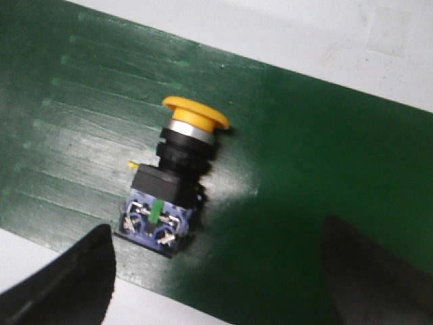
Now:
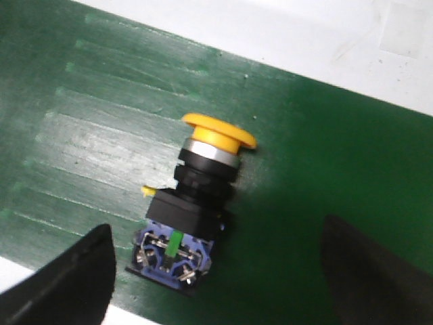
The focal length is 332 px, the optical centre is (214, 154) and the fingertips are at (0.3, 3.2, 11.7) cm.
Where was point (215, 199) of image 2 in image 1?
[192, 172]
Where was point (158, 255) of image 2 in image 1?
[142, 221]
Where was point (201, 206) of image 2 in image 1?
[180, 177]
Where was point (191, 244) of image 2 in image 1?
[171, 210]
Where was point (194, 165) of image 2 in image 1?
[173, 142]
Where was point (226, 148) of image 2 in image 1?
[203, 127]
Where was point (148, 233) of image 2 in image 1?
[133, 202]
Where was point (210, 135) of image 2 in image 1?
[188, 115]
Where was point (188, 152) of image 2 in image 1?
[168, 130]
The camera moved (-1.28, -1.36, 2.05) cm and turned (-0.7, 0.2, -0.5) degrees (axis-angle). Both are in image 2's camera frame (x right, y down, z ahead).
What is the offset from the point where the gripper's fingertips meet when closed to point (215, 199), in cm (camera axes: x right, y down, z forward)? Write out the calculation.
In image 1: (192, 172)
Lens distortion: small
Corrected for the turn = (192, 172) rotated by (0.7, -0.2, 0.5) degrees = (191, 168)
Disparity in y = 168 - 199 = -31 px
Pixels from centre = 168 - 154 = 14 px
Depth = (focal length × move down - pixels from centre × move ahead) / disparity = (332 × (-1.36) - 14 × 2.05) / (-31) = (-451.52 - 28.7) / (-31) = -480.22 / (-31) = 15.5 cm
Right of the camera = (x - centre x) × depth / focal length = (215 - 214) × 15.5 / 332 = 0.0 cm
Down from the camera = (y - centre y) × depth / focal length = (199 - 154) × 15.5 / 332 = 2.1 cm
Offset = (right, down, depth) - fingertips = (0.0, 2.1, 15.5) - (0.3, 3.2, 11.7) = (-0.3, -1.1, 3.8) cm
Between the fingers? no
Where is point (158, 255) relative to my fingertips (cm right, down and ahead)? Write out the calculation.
In image 1: (142, 221)
Lens distortion: small
Corrected for the turn = (142, 221) rotated by (0.7, -0.2, 0.5) degrees = (140, 216)
Disparity in y = 216 - 255 = -39 px
Pixels from centre = 216 - 154 = 62 px
Depth = (focal length × move down - pixels from centre × move ahead) / disparity = (332 × (-1.36) - 62 × 2.05) / (-39) = (-451.52 - 127.1) / (-39) = -578.62 / (-39) = 14.8 cm
Right of the camera = (x - centre x) × depth / focal length = (158 - 214) × 14.8 / 332 = -2.5 cm
Down from the camera = (y - centre y) × depth / focal length = (255 - 154) × 14.8 / 332 = 4.5 cm
Offset = (right, down, depth) - fingertips = (-2.5, 4.5, 14.8) - (0.3, 3.2, 11.7) = (-2.8, 1.3, 3.1) cm
Between the fingers? no
